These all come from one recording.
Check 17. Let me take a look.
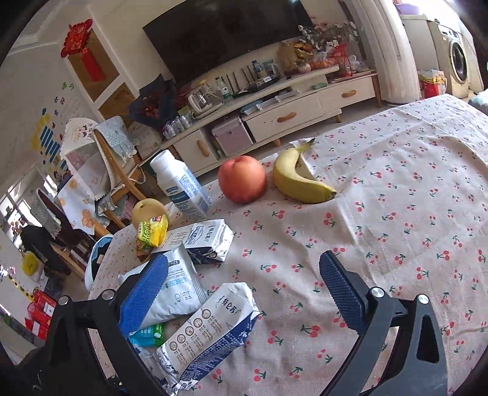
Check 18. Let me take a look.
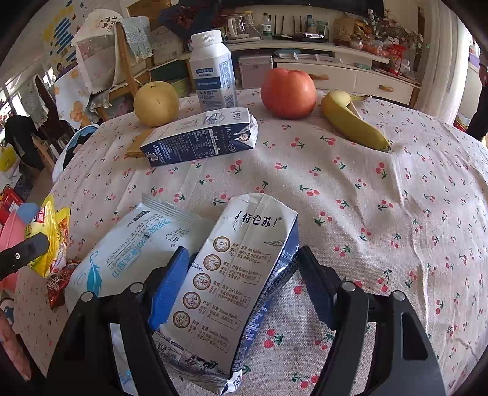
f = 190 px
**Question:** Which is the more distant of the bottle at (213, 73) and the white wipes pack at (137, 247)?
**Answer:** The bottle, by depth.

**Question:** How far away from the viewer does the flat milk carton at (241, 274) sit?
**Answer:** Maybe 0.100 metres.

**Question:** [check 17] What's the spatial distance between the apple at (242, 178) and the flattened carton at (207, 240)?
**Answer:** Somewhere around 0.105 metres.

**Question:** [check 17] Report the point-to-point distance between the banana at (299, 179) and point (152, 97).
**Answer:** Looks like 1.422 metres.

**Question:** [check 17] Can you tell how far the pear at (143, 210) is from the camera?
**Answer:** The camera is 0.336 metres from the pear at (143, 210).

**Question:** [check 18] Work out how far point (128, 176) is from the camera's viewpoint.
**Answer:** Looks like 0.212 metres.

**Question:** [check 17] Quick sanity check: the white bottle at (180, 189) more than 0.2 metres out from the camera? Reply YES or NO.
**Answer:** YES

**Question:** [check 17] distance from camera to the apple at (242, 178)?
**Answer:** Roughly 0.278 metres.

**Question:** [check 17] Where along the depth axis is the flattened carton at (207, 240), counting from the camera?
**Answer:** It's 0.235 metres away.

